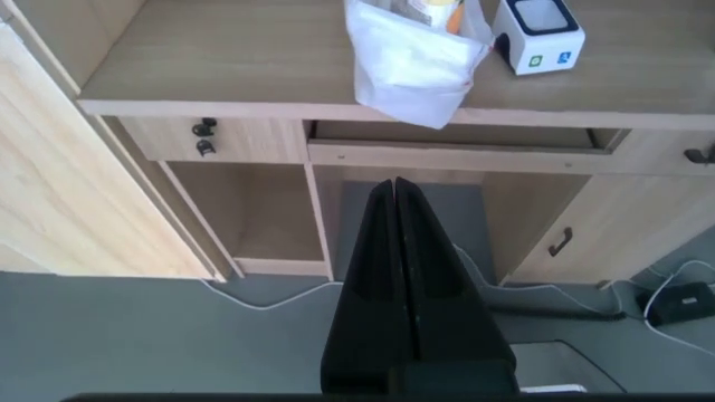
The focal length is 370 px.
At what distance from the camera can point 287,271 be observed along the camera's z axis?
43.87 inches

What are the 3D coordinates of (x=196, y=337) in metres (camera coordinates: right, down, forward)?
(-0.441, 0.368, 1.024)

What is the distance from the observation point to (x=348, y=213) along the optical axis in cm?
123.8

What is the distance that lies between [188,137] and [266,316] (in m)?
0.624

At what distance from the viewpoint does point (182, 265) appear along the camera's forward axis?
0.979 m

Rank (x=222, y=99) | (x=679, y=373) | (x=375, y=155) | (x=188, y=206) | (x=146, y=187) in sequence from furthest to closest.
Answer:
1. (x=679, y=373)
2. (x=188, y=206)
3. (x=146, y=187)
4. (x=375, y=155)
5. (x=222, y=99)

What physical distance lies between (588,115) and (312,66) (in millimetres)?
412

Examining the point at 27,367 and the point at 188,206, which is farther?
the point at 27,367

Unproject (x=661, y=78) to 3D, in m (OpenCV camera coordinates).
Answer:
(0.461, -0.192, 0.532)

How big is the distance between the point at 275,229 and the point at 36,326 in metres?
0.734

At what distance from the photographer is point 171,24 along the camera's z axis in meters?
0.640

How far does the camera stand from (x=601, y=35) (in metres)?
0.601

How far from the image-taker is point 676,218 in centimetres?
73.9

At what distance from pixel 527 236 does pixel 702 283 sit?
2.135 ft

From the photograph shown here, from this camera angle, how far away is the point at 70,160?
648 millimetres

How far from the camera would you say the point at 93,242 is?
0.899m

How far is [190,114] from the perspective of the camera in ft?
1.778

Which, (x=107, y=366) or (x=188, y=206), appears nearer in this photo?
(x=188, y=206)

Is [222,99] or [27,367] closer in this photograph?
[222,99]

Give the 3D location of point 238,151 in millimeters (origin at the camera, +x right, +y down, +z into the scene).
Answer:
(-197, -97, 630)

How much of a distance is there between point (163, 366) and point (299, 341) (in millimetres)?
367

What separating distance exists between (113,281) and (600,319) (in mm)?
1472

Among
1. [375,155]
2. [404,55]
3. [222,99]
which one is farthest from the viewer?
[375,155]
